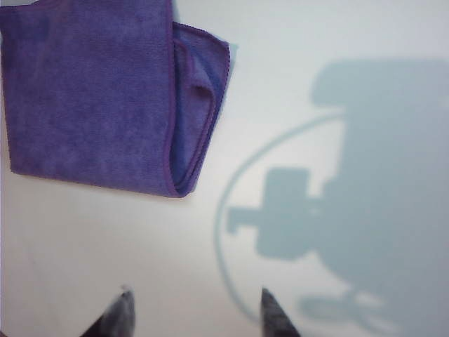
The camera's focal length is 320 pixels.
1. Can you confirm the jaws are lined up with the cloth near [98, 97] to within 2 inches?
no
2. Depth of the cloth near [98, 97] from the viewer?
~10.0 inches
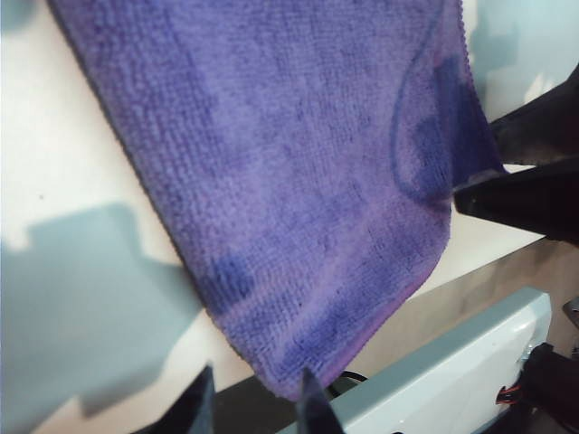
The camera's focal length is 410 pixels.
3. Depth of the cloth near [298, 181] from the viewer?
~5.6 inches
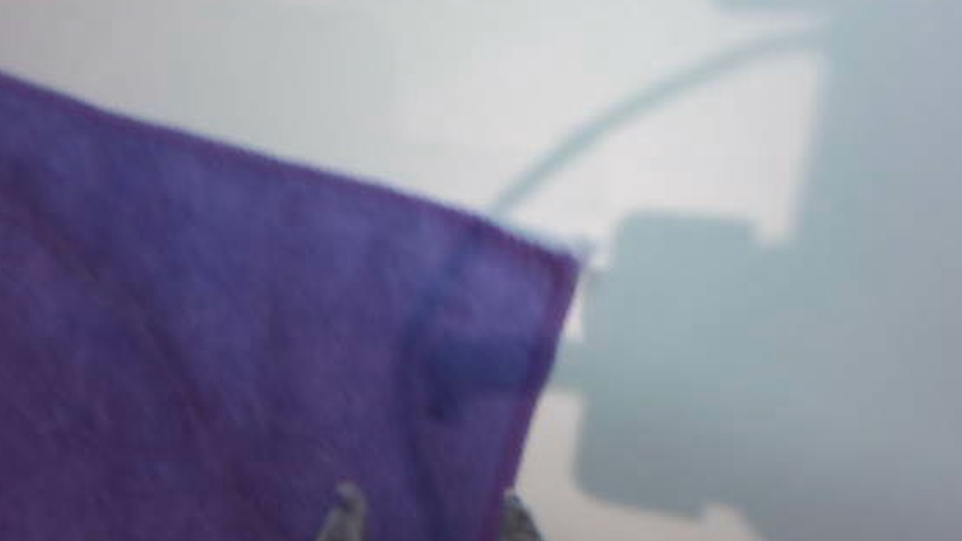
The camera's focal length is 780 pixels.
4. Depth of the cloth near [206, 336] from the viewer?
~7.6 inches
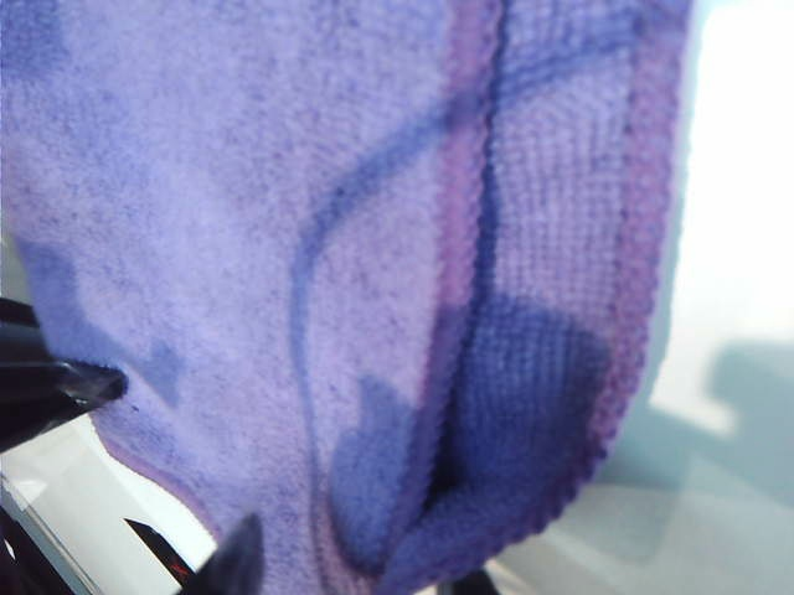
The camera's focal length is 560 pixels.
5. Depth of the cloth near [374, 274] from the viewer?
~3.6 inches
